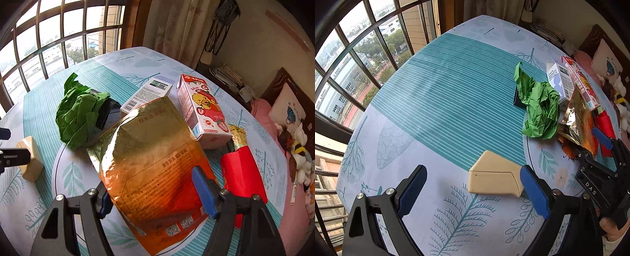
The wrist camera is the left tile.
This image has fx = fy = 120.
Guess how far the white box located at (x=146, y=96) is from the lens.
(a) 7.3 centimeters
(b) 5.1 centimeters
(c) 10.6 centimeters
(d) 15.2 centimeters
(d) 15.2 centimeters
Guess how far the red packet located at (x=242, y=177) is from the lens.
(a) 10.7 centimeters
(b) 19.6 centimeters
(a) 10.7 centimeters
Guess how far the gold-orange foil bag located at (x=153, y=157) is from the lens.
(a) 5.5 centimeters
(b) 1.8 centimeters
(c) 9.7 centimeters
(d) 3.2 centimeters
(c) 9.7 centimeters
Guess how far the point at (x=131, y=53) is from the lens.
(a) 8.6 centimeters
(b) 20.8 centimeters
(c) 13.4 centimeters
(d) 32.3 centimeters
(d) 32.3 centimeters
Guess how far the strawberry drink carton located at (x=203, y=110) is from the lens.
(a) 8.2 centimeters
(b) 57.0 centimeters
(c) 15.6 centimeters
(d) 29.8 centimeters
(c) 15.6 centimeters
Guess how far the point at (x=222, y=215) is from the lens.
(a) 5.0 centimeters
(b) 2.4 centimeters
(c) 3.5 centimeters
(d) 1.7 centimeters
(a) 5.0 centimeters
